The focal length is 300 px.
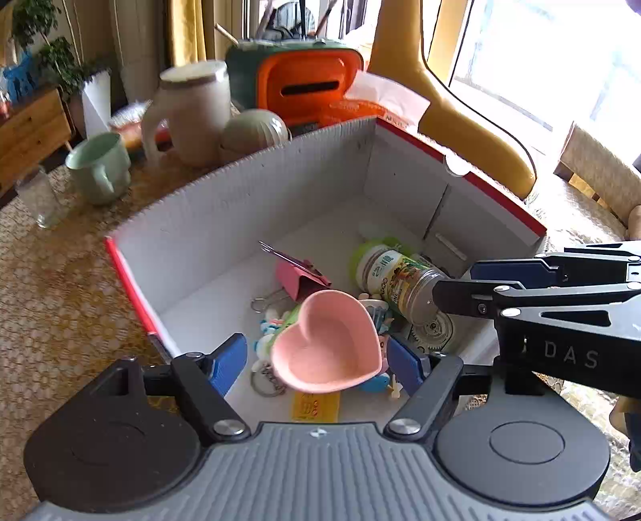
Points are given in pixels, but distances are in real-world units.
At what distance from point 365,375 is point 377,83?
1.234 feet

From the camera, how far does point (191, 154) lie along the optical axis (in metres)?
0.358

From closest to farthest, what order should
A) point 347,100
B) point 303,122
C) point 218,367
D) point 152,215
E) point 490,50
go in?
point 218,367
point 152,215
point 347,100
point 303,122
point 490,50

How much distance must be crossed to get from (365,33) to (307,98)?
8.333 feet

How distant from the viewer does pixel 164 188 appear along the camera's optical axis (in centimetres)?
34.8

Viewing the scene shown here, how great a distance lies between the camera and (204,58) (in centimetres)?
123.1

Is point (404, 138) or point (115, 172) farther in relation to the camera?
point (115, 172)

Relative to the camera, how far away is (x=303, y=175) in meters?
0.266

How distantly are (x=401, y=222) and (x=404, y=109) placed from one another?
6.52 inches

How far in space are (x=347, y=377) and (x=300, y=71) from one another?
38.8 centimetres

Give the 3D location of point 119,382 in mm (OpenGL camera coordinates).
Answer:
(-63, -37, -75)

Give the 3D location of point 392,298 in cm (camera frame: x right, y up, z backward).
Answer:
(5.6, -2.4, -21.9)

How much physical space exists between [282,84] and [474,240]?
31.8 centimetres

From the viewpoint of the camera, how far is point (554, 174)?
630 mm

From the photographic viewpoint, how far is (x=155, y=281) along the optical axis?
214 mm

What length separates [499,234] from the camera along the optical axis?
236mm

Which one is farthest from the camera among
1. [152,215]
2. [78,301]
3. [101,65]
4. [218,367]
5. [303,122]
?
[101,65]

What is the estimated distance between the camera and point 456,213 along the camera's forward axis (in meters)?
0.266

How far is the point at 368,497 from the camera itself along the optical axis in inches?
1.56

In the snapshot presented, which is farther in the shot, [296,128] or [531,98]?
[531,98]

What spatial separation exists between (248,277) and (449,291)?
0.185 m

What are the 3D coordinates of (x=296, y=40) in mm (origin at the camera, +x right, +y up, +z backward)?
(-31, 330, -348)

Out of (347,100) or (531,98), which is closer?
(347,100)
